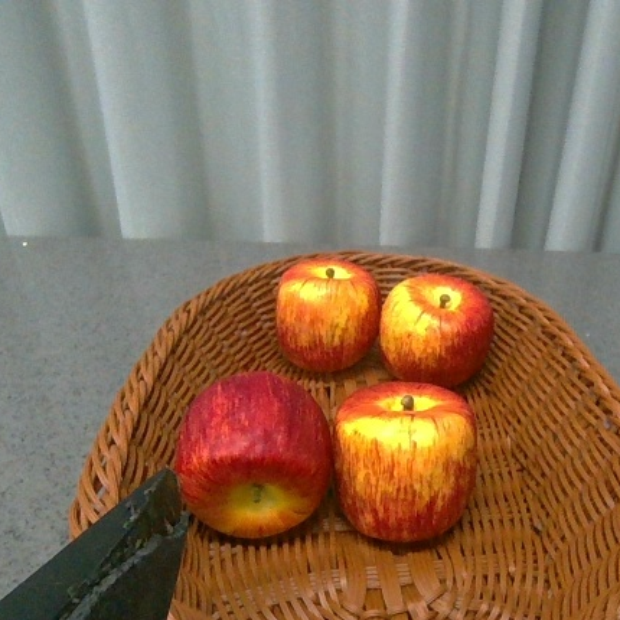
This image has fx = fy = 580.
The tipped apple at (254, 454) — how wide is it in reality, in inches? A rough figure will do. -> It's about 3 in across.
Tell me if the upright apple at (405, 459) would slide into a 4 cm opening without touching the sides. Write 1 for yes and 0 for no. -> 0
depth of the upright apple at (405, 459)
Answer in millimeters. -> Somewhere near 237 mm.
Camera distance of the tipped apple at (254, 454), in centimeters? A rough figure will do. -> The tipped apple at (254, 454) sits about 23 cm away.
